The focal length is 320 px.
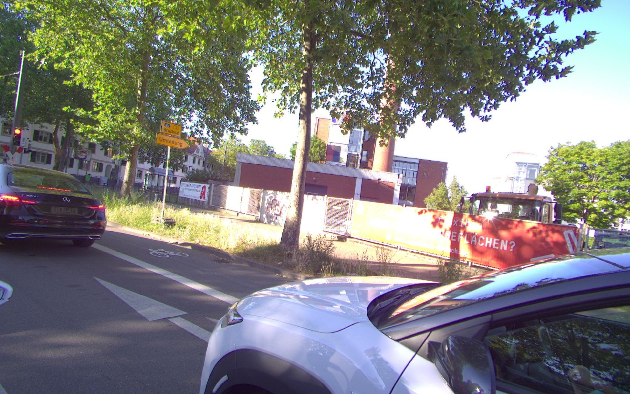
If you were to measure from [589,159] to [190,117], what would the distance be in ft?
94.7

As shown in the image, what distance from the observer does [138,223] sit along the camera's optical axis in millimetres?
10870

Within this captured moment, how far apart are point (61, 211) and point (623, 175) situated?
31.4 meters

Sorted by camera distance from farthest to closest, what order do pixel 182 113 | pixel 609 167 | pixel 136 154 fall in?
pixel 609 167 → pixel 182 113 → pixel 136 154

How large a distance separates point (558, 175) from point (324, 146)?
1348 inches

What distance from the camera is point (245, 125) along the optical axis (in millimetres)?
18341

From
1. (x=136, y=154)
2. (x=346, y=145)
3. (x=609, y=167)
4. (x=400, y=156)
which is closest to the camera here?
(x=136, y=154)

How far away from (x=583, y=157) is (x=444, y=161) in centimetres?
3827

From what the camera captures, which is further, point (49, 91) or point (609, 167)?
point (49, 91)

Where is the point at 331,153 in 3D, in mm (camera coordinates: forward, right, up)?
(54381, 2529, 8515)

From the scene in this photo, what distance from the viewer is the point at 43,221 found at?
5327mm

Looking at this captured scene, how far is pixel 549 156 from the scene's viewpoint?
26364mm

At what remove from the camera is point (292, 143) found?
5478 cm

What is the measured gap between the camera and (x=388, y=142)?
32.5 feet

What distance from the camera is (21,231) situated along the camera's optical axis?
5145 millimetres

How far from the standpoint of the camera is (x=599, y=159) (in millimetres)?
23285

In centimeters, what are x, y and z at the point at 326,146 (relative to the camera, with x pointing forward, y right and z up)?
(6310, 202, 1113)

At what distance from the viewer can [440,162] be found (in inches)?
2447

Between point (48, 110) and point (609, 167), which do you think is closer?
point (609, 167)

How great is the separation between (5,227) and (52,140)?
2236 inches

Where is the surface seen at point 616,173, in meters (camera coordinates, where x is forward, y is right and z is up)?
(22.55, 20.89, 2.15)

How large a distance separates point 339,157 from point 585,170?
110ft

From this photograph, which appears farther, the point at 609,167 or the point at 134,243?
the point at 609,167
